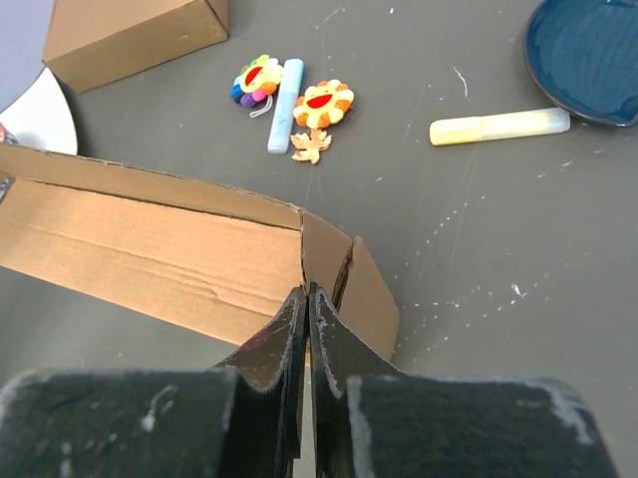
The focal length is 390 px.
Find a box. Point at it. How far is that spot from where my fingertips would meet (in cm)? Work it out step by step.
Where the fingertips would meet: pixel (309, 295), depth ~ 14.9 cm
Box: pixel (103, 42), depth ~ 51.5 cm
Ahead = object depth - fingertip depth = 51.5 - 14.9 = 36.6 cm
Right of the fingertips ~ -28.4 cm
Down from the fingertips ~ -28.7 cm
Distance = sqrt(ahead**2 + right**2 + down**2) = sqrt(36.6**2 + (-28.4)**2 + (-28.7)**2) = 54.5 cm
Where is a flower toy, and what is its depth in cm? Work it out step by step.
Position in the image: (324, 104)
Opposite edges: (293, 157), (337, 79)
Span in the image = sqrt((337 - 293)**2 + (157 - 79)**2) = 90 px
Actual span ~ 10.0 cm
Distance = focal length * actual span / span in the image = 390 * 10.0 / 90 = 43.3 cm
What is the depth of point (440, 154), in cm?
37.7
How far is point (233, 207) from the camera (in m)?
0.197
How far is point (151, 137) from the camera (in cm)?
51.1
